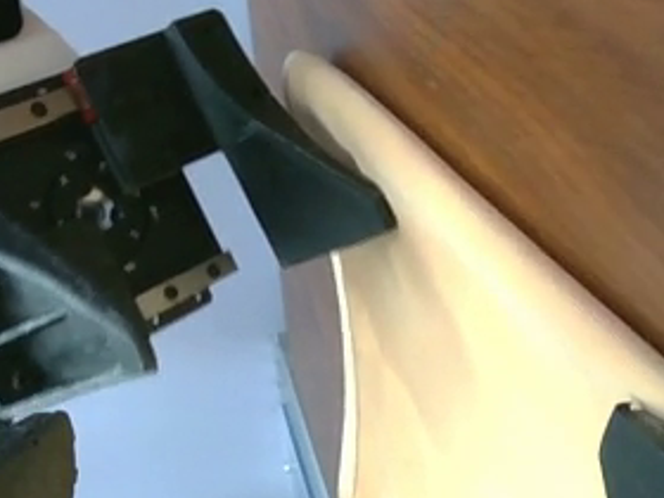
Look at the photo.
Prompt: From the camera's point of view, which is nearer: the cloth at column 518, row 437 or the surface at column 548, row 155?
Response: That would be the surface at column 548, row 155.

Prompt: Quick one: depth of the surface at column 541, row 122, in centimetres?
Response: Looks like 17.4 cm.

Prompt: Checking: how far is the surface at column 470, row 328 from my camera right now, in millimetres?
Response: 234 mm from the camera.

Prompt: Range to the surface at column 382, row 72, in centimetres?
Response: That's 28.0 cm.

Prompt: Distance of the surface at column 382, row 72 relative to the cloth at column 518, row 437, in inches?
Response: ~4.7 in

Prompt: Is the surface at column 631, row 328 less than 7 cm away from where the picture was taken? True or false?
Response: False.

